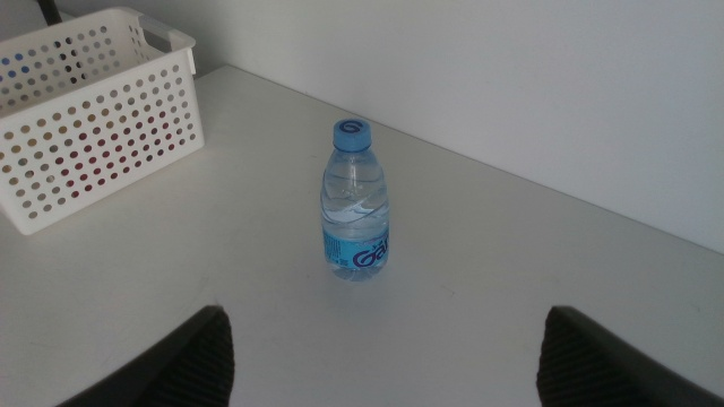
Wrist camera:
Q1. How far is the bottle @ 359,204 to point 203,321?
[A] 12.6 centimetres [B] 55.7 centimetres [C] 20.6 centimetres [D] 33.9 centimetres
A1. D

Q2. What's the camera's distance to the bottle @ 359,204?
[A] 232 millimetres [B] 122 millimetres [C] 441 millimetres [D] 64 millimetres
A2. C

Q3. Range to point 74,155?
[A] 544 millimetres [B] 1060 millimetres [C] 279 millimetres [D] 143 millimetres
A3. A

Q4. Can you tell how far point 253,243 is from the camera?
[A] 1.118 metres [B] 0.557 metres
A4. B

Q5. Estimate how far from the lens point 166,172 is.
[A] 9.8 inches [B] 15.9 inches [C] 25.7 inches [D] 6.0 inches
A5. C

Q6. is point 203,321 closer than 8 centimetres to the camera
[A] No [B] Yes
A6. A

